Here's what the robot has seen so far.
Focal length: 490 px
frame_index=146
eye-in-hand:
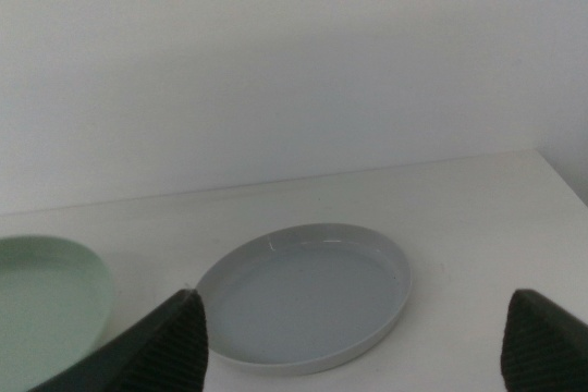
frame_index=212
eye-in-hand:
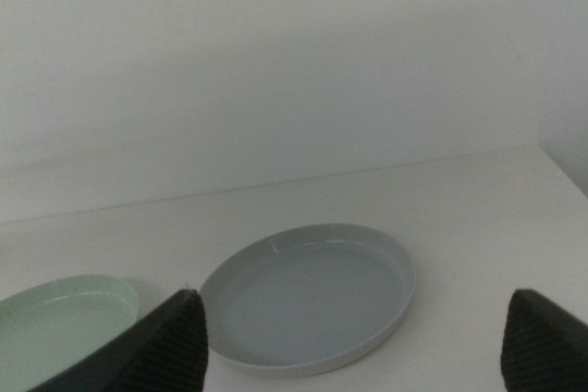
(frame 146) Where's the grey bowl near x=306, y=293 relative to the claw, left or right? Relative to the end effector, the grey bowl near x=306, y=293 falls on the left.
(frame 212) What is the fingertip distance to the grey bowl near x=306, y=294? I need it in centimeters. The Euclidean distance from the gripper fingertips to the grey bowl near x=306, y=294 is 31.1 centimeters.
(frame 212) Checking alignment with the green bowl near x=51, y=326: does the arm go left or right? With respect to the fingers, the green bowl near x=51, y=326 is located on the left.
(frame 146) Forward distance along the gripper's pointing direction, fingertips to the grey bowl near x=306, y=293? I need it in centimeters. Measured along the approach axis, the fingertips are short of the grey bowl near x=306, y=293 by 26.6 centimeters.
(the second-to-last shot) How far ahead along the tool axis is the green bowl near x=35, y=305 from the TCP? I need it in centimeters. For the fingertips to be even with the green bowl near x=35, y=305, the arm must advance 28.8 centimeters.
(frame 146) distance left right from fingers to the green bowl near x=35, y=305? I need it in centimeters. In the left-right direction, the green bowl near x=35, y=305 is displaced from the claw by 27.6 centimeters left.
